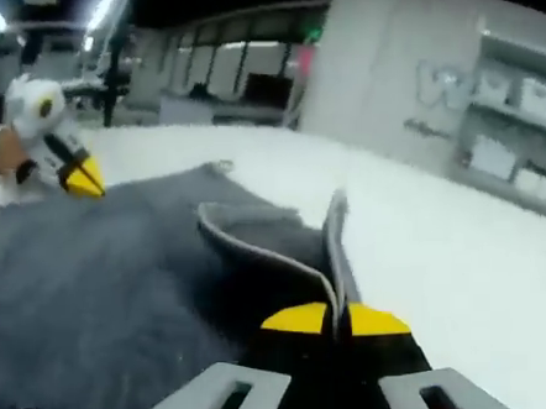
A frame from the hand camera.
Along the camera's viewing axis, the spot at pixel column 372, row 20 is 200 centimetres out.
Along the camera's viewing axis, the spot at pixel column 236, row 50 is 413 centimetres out.
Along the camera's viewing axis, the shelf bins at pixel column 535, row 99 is 96 centimetres out.
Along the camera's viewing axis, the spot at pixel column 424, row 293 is 20 centimetres out.
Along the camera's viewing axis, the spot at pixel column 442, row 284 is 21 centimetres out.
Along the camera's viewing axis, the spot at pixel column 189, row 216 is 27 centimetres out.
